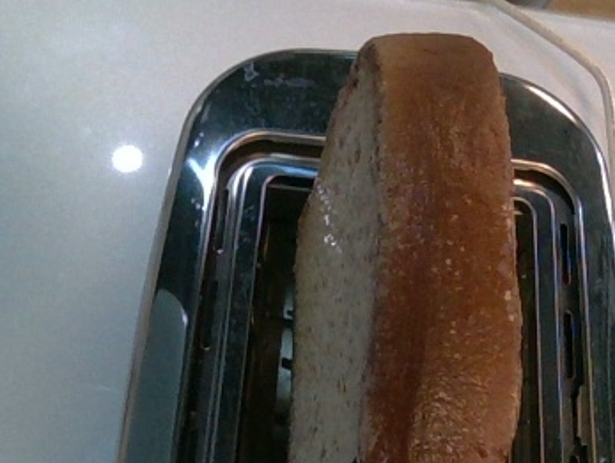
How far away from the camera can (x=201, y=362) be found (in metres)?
0.210

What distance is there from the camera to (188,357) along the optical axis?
210 millimetres

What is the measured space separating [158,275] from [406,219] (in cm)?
15.0

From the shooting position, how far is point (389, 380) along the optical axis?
0.255ft

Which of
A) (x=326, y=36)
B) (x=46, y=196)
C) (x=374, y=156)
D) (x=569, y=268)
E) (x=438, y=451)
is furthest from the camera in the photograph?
(x=326, y=36)

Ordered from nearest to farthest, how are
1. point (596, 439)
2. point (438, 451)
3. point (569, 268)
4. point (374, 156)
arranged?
point (438, 451) < point (374, 156) < point (596, 439) < point (569, 268)

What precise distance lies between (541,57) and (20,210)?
368mm

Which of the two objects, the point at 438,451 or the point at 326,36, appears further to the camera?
the point at 326,36

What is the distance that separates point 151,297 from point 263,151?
0.061 m

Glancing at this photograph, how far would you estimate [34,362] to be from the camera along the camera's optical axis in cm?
39.7

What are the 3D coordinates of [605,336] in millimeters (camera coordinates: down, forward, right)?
(34, 221, 97)

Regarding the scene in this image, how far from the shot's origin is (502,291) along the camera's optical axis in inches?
3.23

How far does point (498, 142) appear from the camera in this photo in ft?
0.303

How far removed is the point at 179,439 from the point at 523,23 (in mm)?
436

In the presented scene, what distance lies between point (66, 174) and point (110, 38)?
10.8cm

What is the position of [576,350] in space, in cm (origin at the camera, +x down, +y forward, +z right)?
(3.8, 21.9, 8.7)

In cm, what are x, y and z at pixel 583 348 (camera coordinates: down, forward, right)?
(3.7, 21.8, 8.9)

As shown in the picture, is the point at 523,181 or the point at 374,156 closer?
the point at 374,156

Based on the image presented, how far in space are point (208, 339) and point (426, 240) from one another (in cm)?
14.2

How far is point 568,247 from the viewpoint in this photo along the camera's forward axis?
0.234 metres

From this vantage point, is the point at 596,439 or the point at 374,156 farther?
the point at 596,439

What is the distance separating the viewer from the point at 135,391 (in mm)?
205

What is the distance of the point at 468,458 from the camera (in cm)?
7.5
